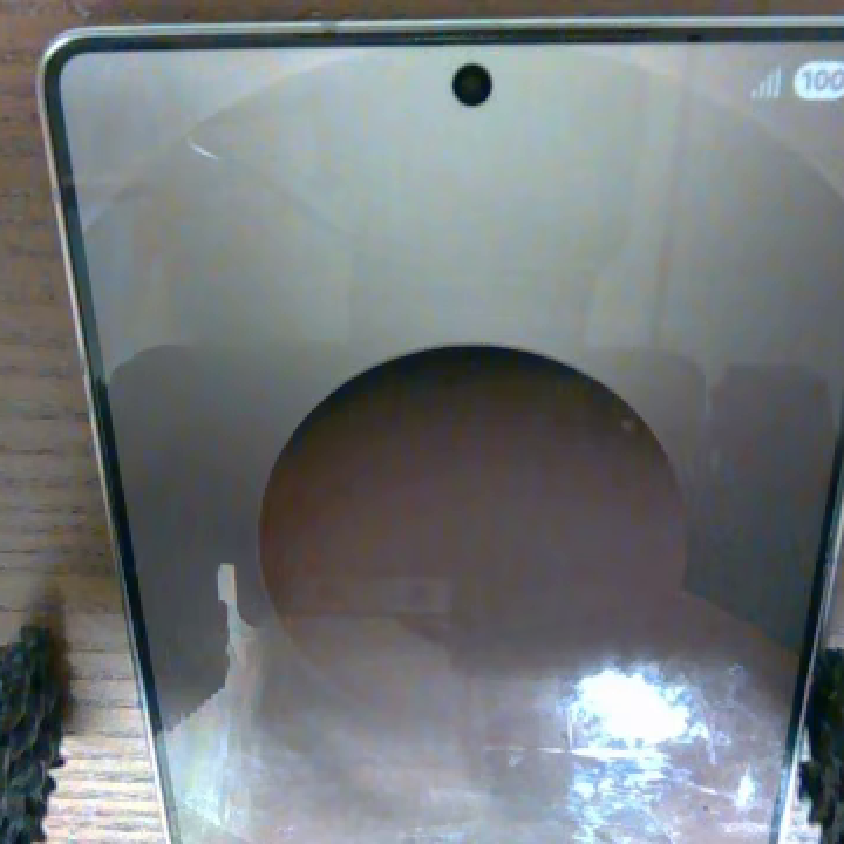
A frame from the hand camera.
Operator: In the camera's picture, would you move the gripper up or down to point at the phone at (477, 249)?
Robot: Up
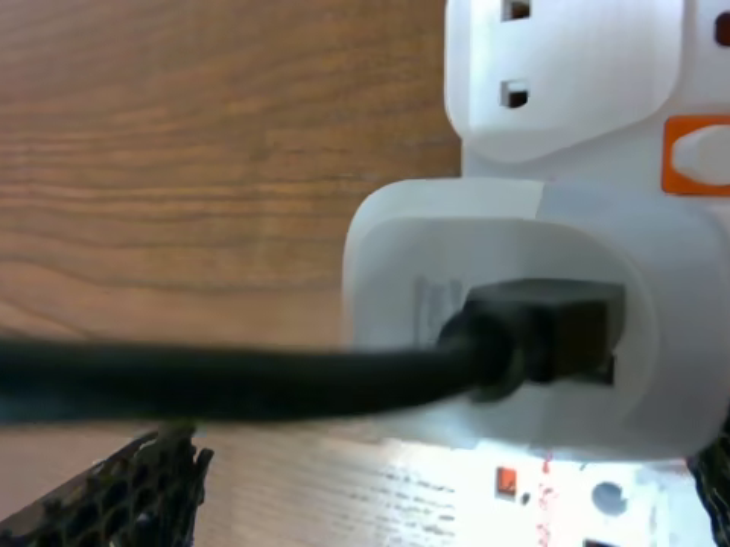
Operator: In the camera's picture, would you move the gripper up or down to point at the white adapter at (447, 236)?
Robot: Up
